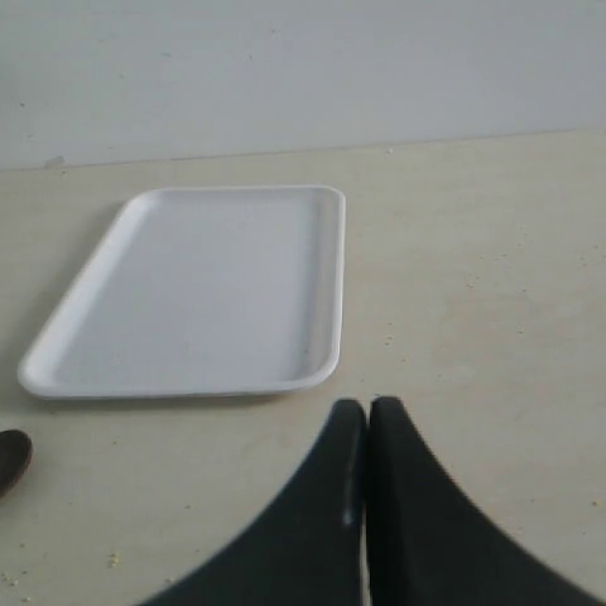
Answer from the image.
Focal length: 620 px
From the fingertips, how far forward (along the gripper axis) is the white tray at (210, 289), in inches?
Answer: 12.8in.
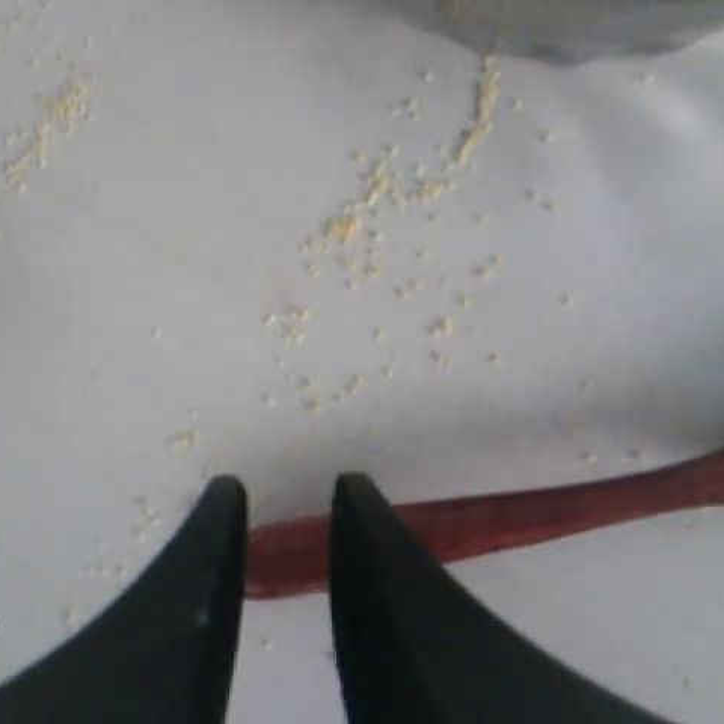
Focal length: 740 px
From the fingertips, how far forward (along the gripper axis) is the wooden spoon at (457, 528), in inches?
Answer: 1.5in.
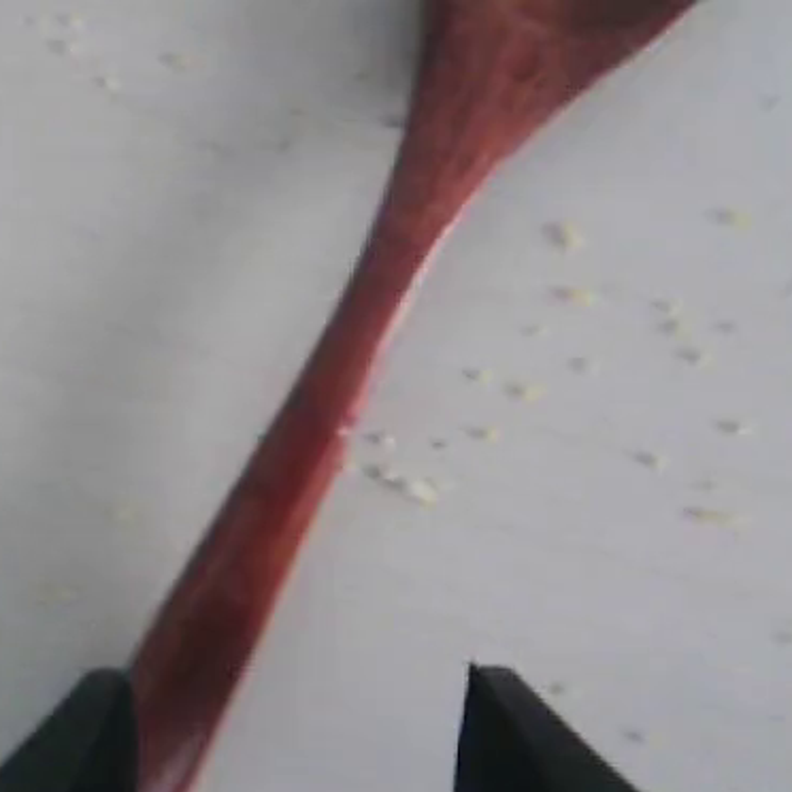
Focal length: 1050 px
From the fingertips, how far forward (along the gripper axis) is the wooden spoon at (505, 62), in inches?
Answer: 1.9in.
